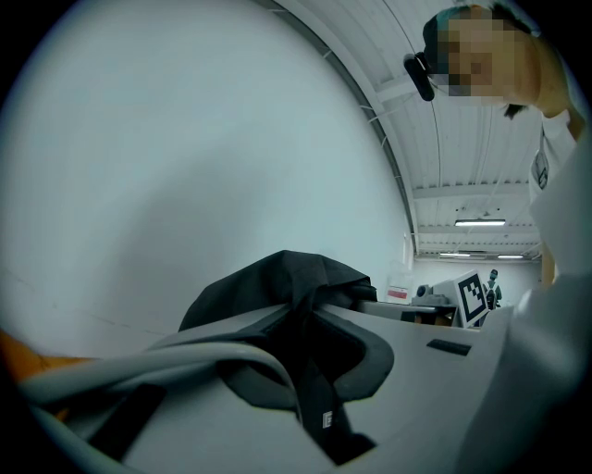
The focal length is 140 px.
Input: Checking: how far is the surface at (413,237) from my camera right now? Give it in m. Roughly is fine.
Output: It's roughly 3.59 m from the lens.
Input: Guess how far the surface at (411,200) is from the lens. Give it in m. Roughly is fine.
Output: It's roughly 2.02 m from the lens.
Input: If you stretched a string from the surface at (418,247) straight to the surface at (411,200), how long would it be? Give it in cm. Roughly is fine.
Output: It comes to 351 cm.
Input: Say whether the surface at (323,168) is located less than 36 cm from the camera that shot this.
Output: no
